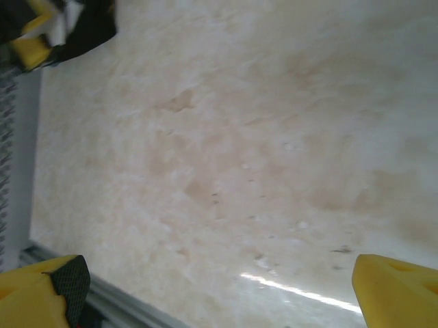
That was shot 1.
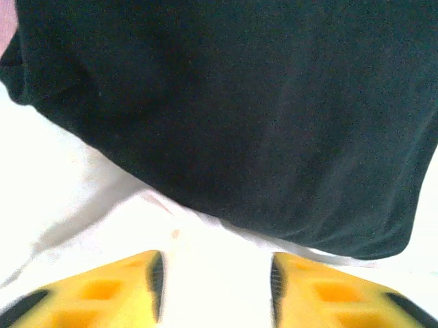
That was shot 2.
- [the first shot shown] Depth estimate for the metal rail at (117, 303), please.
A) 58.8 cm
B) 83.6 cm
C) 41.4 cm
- C
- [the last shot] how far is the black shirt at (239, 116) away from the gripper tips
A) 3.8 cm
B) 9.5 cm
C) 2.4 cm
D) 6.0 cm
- D
